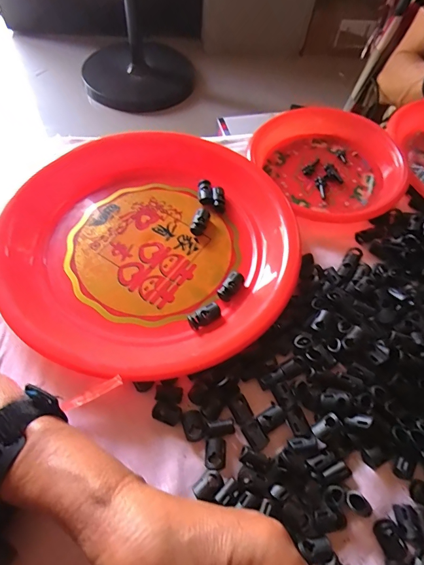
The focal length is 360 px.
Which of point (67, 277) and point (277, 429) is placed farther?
point (67, 277)

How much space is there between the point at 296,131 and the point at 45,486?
16.04 inches

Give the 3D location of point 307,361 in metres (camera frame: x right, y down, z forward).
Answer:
(0.074, 0.061, 0.281)

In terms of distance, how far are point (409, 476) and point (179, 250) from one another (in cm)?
24.8

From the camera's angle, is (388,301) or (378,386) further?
(388,301)

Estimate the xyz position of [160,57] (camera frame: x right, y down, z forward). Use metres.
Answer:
(-0.186, -0.812, 1.317)

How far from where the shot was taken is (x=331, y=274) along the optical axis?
12.76 inches

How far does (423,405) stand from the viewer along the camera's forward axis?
10.37 inches

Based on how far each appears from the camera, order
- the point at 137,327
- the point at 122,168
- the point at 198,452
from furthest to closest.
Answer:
1. the point at 122,168
2. the point at 137,327
3. the point at 198,452

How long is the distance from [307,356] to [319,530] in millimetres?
111

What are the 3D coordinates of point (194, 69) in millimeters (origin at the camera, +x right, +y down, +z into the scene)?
(-70, -834, 1427)

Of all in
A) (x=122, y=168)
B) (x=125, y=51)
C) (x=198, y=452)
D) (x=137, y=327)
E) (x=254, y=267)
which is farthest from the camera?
(x=125, y=51)

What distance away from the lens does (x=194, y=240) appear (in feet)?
1.125

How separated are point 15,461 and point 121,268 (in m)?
0.172

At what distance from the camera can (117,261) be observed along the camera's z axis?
1.070ft

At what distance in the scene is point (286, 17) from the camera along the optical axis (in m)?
1.308

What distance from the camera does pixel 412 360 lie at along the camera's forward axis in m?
0.275

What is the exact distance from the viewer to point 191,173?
39.2 centimetres

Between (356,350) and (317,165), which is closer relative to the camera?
(356,350)

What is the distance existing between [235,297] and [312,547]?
0.178 m

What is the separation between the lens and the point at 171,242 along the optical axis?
1.114 feet

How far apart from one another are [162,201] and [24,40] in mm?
1572

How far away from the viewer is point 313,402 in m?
0.272
